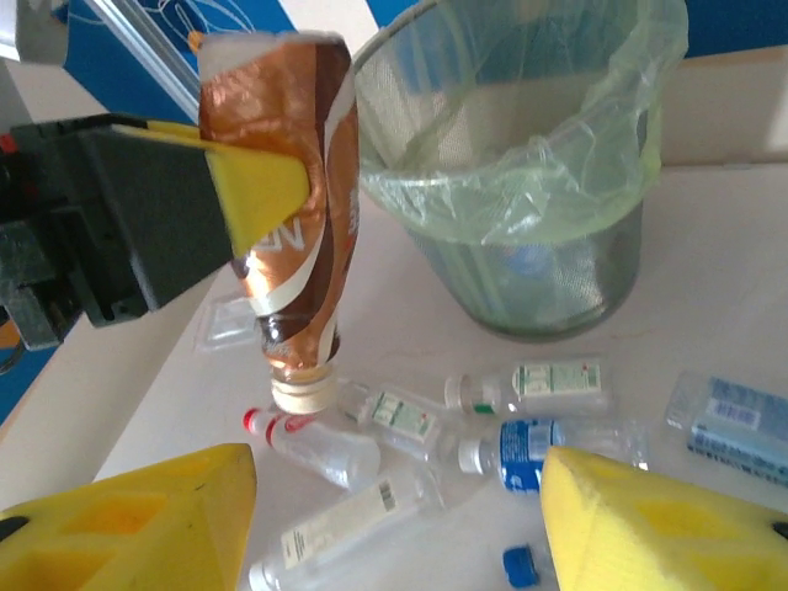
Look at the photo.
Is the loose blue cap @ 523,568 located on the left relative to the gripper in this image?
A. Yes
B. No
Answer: B
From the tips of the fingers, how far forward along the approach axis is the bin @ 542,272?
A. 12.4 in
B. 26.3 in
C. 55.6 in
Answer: A
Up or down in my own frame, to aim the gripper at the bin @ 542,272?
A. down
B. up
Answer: A
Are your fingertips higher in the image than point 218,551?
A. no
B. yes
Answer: B
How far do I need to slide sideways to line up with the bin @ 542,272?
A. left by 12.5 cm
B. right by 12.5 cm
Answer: B
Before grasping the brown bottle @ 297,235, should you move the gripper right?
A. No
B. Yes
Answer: A
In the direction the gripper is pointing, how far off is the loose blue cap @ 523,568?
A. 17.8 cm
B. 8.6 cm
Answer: A
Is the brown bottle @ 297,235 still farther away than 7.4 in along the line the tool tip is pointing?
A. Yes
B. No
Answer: B
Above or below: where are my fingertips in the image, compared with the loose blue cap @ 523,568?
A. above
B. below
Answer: A
